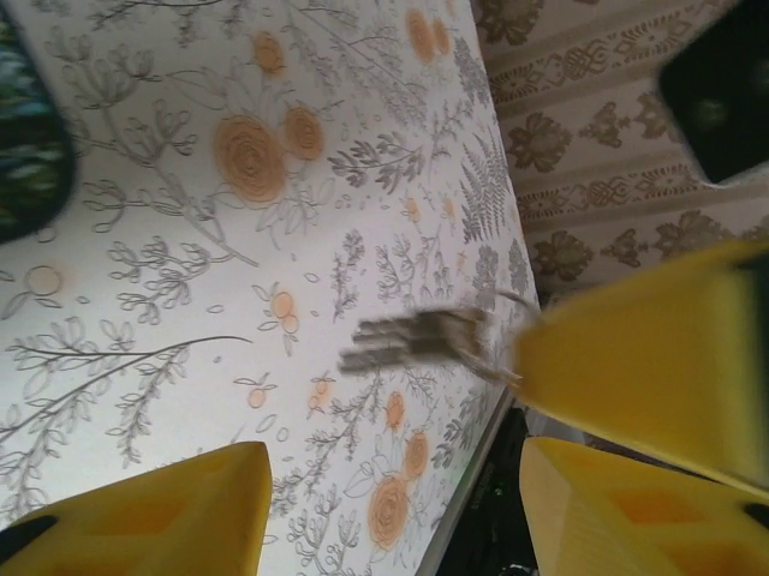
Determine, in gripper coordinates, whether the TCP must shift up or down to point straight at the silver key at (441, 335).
up

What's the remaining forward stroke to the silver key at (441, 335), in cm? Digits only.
0.9

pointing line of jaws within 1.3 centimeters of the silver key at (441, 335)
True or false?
False

